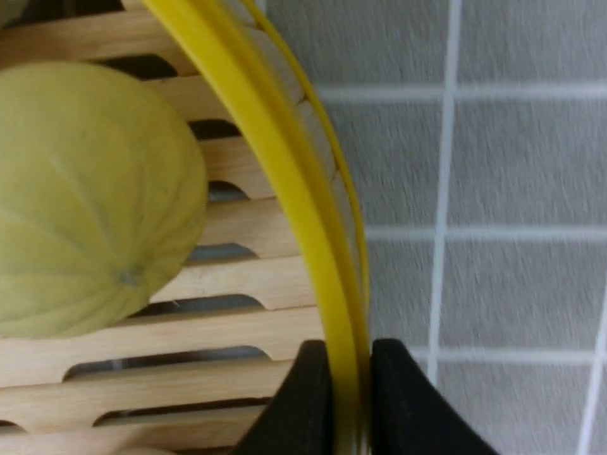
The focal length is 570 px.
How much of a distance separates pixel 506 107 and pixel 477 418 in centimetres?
9.1

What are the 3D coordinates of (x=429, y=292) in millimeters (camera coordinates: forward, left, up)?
(151, -33, -17)

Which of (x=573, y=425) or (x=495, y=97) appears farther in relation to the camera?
(x=573, y=425)

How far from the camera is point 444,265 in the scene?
0.147m

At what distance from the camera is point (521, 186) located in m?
0.139

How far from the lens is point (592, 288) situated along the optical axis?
150 mm

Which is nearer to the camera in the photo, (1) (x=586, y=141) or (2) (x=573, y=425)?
(1) (x=586, y=141)

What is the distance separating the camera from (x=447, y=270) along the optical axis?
5.83 inches

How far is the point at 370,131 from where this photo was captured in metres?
0.134

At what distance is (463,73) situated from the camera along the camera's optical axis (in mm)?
128

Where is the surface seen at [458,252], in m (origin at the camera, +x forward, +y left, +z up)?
(0.146, -0.040, -0.006)

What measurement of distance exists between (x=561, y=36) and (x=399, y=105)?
37mm

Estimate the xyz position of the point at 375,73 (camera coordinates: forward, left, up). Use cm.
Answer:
(12.9, -1.6, 3.4)

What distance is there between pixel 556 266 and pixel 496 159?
0.035 meters

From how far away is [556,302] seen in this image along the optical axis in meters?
0.151

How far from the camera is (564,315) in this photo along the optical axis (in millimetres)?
153

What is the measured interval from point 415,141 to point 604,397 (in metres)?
0.097

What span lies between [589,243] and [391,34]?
0.073 m

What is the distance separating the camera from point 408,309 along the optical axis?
0.153m

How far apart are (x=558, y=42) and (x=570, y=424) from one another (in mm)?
110

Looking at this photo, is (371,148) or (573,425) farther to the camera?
(573,425)
